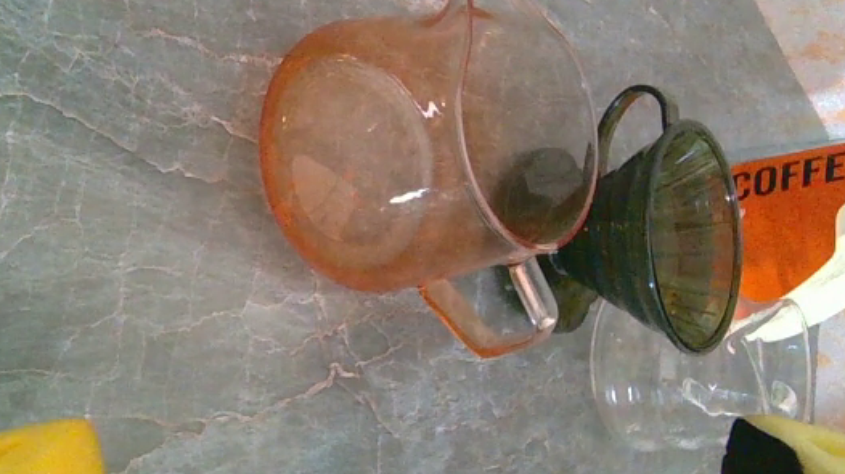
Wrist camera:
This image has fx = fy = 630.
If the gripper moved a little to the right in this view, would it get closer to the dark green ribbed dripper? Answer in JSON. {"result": "yes"}
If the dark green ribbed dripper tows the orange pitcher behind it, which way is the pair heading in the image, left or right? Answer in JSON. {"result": "right"}
